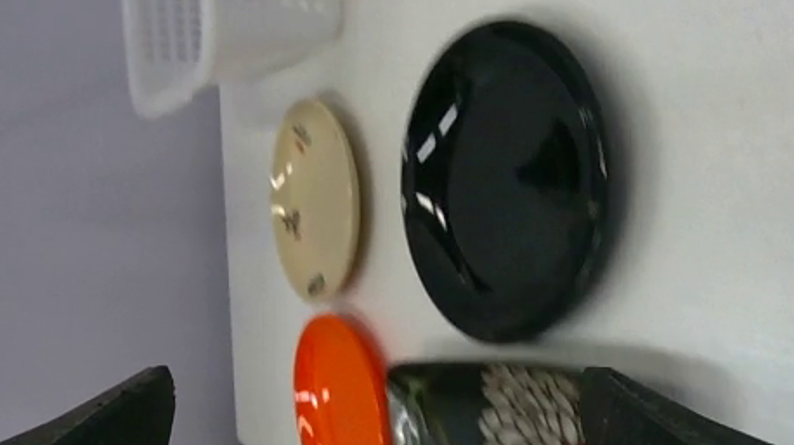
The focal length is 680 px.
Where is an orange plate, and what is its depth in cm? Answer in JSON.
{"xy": [340, 367], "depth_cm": 49.8}
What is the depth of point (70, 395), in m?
0.742
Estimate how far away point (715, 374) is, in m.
0.241
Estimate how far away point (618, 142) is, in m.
0.270
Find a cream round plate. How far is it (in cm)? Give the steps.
Pixel: (316, 199)
Opposite edges: (315, 101), (315, 298)
Size in the image = 298 − 101 = 197 px
Actual size ≈ 14.6 cm
Depth = focal length × actual size / size in the image = 680 × 14.6 / 197 = 50.4 cm
